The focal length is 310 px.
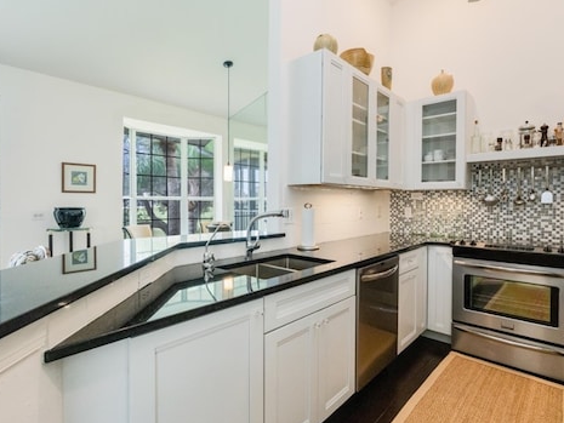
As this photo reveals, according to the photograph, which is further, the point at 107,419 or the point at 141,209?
the point at 141,209

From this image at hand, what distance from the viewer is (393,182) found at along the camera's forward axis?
9.85 feet

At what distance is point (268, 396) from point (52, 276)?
0.98 meters

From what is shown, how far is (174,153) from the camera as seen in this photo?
19.3ft

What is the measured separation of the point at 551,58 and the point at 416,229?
1.97 metres

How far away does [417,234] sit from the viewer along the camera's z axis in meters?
3.41

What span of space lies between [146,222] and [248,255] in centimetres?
417

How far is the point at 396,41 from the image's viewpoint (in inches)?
145

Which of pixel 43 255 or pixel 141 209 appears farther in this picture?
pixel 141 209

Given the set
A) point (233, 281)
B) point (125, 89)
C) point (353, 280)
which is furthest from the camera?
point (125, 89)

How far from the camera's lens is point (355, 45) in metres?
3.13

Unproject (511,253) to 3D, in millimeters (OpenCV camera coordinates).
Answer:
(1762, 325, 2367)

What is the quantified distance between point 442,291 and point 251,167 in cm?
457

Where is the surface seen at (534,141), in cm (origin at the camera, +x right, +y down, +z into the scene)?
(222, -62, 270)

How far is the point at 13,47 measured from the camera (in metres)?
3.42

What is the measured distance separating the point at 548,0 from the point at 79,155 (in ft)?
18.7

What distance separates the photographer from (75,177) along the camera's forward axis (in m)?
4.38

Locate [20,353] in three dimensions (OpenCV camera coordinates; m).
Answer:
(-0.62, 0.34, 0.74)

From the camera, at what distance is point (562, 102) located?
2.71 m

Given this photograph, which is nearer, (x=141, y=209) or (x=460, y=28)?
(x=460, y=28)

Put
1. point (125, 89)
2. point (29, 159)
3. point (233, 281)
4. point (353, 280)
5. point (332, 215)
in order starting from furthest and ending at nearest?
point (125, 89) > point (29, 159) > point (332, 215) > point (353, 280) > point (233, 281)

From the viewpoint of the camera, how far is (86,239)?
4473 mm

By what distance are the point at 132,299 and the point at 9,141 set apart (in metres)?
4.01
